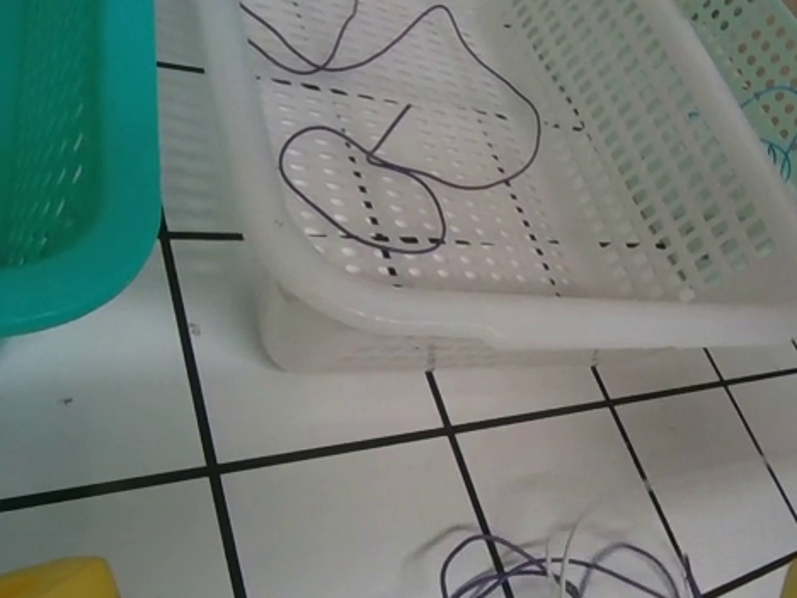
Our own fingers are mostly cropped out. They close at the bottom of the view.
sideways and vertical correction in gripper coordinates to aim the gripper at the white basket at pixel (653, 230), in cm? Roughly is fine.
The gripper should go 11 centimetres to the right and 4 centimetres down.
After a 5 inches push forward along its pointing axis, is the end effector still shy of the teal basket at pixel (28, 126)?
yep
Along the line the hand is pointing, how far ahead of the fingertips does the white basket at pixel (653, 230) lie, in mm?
Roughly 288 millimetres.
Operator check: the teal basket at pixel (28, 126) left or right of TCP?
Should be left.
